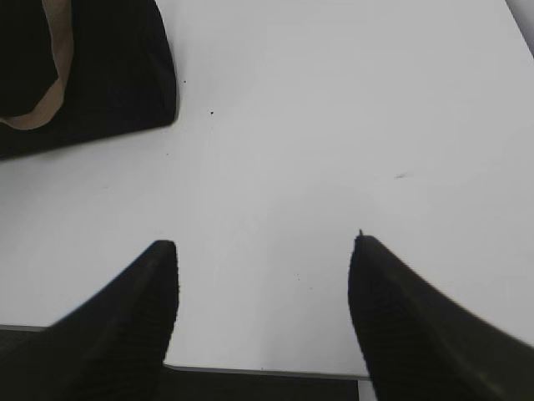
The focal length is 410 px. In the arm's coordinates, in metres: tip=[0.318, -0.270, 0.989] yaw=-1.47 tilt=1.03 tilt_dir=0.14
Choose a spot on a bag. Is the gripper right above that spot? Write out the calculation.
Bag: pixel (93, 66)
Going straight down, the gripper lands at: (281, 395)
Error right in the image ≈ -0.171 m
Error up in the image ≈ 0.280 m
Image right, in the arm's axes = (cos(yaw), sin(yaw)) = (cos(-1.47), sin(-1.47)) = (0.101, -0.995)
Image up, in the arm's axes = (-sin(yaw), cos(yaw)) = (0.995, 0.101)
Move = error right × image right + error up × image up = -0.171 × (0.101, -0.995) + 0.280 × (0.995, 0.101) = (0.261, 0.198) m
Target = tip + move = (0.318, -0.270) + (0.261, 0.198) = (0.579, -0.072) m
Length of the move = √(0.261² + 0.198²) = 0.328 m
Lined up (within 0.02 m)? 0.328 ≥ 0.02, so no
